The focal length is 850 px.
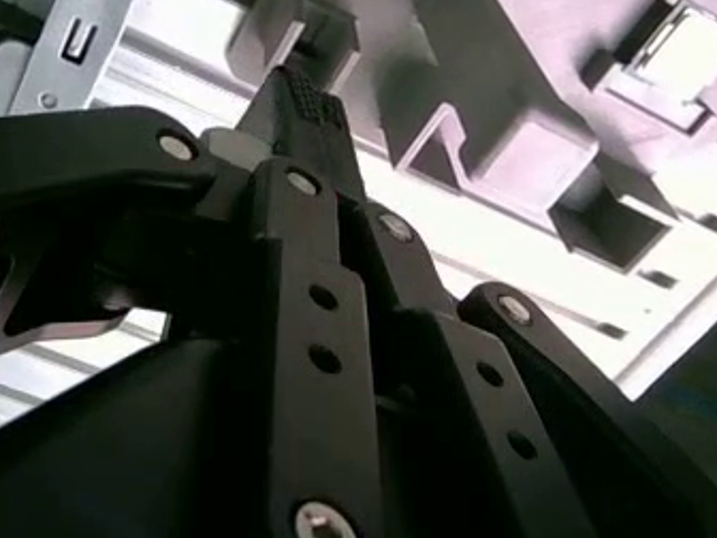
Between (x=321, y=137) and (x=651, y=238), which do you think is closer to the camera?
(x=321, y=137)

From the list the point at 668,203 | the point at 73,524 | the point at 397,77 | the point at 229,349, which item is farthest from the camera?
the point at 668,203

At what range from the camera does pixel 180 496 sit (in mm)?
72

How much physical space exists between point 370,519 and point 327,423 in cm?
1.0

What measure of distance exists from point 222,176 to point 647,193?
314mm

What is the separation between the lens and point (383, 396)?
0.107m

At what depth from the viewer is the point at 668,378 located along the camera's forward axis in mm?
1749

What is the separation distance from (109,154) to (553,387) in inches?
2.55

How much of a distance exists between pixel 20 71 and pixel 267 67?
6.08 inches

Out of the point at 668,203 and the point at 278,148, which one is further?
the point at 668,203

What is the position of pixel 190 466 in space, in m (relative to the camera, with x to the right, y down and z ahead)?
(-0.015, 0.017, 0.076)

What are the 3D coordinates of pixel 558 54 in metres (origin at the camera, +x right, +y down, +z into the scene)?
(0.087, -0.094, 0.379)

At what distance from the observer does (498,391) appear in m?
0.098

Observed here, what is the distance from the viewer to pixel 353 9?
35.7 centimetres

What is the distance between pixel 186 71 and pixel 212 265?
0.918 feet

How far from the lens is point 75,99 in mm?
192

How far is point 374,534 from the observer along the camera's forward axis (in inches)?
2.78

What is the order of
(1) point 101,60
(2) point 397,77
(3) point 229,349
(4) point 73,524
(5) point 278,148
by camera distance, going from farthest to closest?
(2) point 397,77
(1) point 101,60
(5) point 278,148
(3) point 229,349
(4) point 73,524

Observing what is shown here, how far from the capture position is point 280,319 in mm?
88

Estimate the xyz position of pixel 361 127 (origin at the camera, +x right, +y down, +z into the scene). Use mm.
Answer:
(1, -66, 394)

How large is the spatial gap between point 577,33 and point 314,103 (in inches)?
9.83

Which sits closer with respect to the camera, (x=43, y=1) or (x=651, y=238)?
(x=43, y=1)

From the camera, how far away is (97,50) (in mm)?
186
